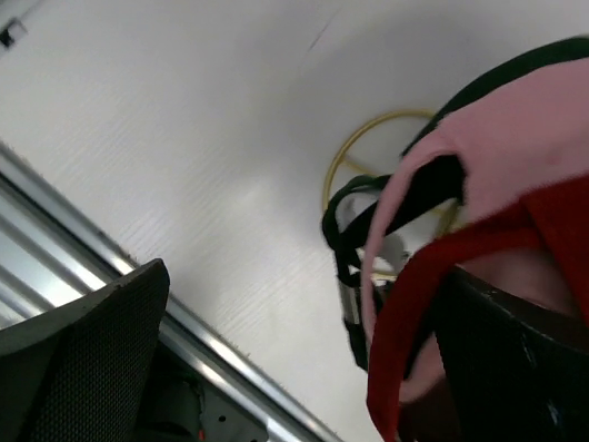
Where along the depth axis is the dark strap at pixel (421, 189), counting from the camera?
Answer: 0.164 m
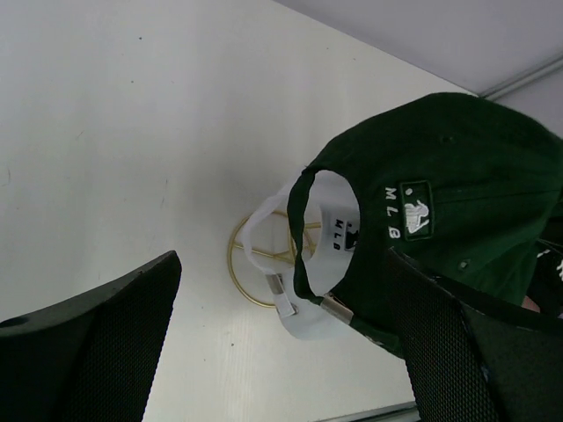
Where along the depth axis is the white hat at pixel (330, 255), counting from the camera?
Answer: 0.298 m
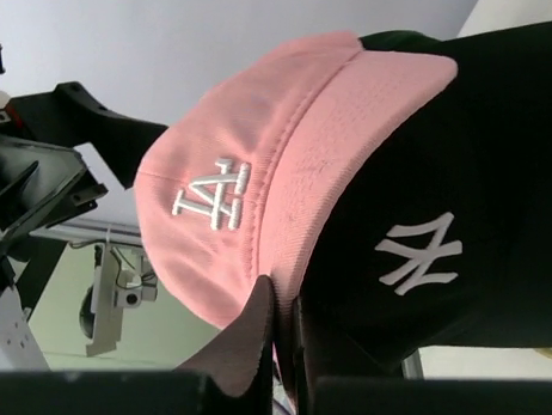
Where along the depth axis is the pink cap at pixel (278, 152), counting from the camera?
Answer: 0.143 m
